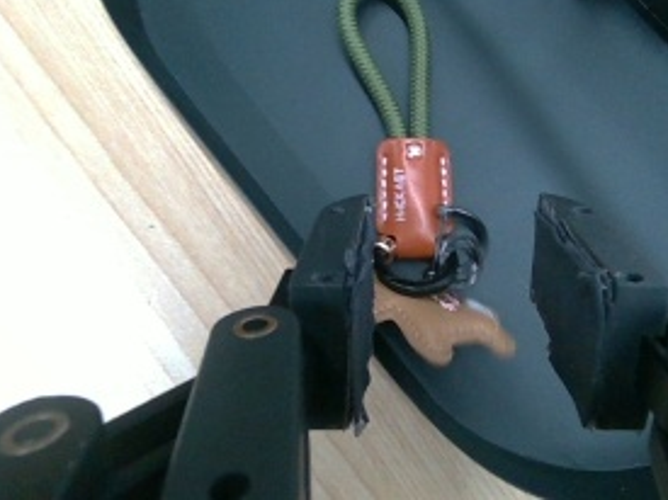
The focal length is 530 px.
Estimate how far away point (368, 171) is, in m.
0.19
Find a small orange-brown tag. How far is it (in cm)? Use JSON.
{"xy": [416, 171], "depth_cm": 17.7}
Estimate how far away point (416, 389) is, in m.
0.17
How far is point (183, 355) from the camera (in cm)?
18.1
